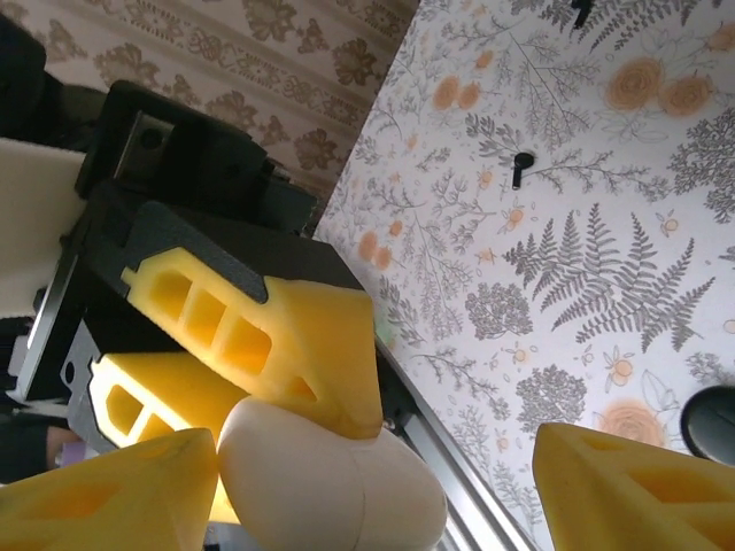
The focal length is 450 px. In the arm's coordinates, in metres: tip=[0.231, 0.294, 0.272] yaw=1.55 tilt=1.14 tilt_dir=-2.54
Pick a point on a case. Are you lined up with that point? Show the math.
Case: at (327, 482)
Where the gripper would land if lowered vertically: (376, 445)
Gap right in the picture ≈ 0.006 m (measured parallel to the ground, though from here the point appears left of the landing spot)
Gap up in the picture ≈ -0.007 m
Picture right, in the arm's axes = (cos(yaw), sin(yaw)) = (cos(1.55), sin(1.55)) = (0.021, 1.000)
Picture up, in the arm's axes = (-sin(yaw), cos(yaw)) = (-1.000, 0.021)
Move = gap right * picture right + gap up * picture up = 0.006 * (0.021, 1.000) + (-0.007) * (-1.000, 0.021) = (0.007, 0.006) m
New position = tip + move = (0.231, 0.294) + (0.007, 0.006) = (0.238, 0.300) m
Distance to move = sqrt(0.007^2 + 0.006^2) = 0.009 m
Lined up (within 0.02 m)? 0.009 < 0.02, so yes
